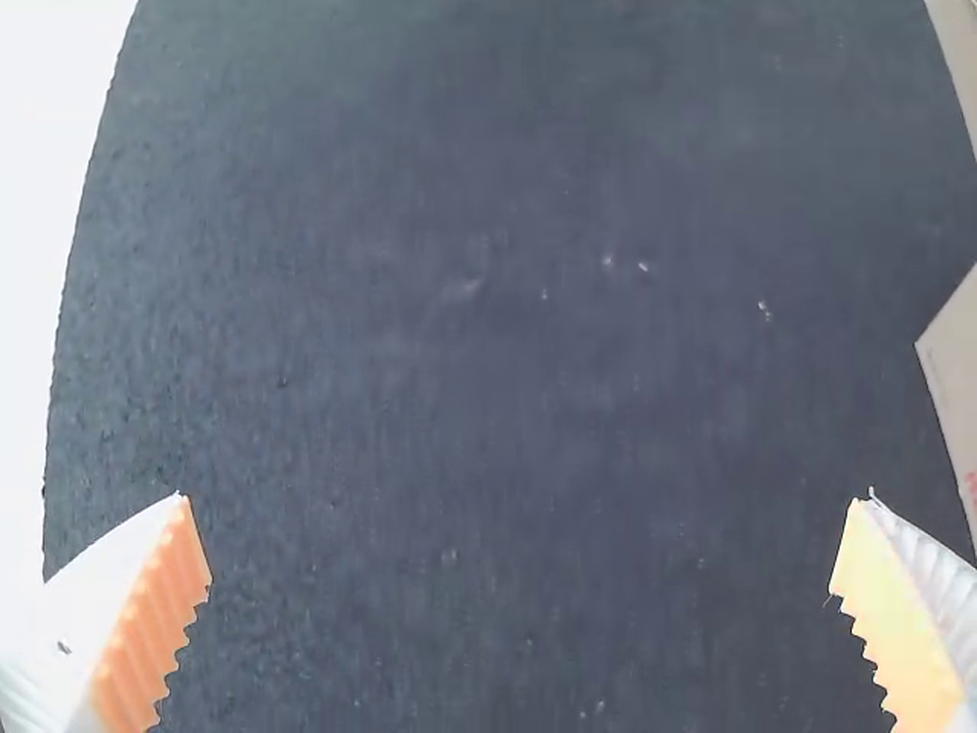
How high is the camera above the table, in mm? 336
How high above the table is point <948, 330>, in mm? 36
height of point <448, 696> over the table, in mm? 0
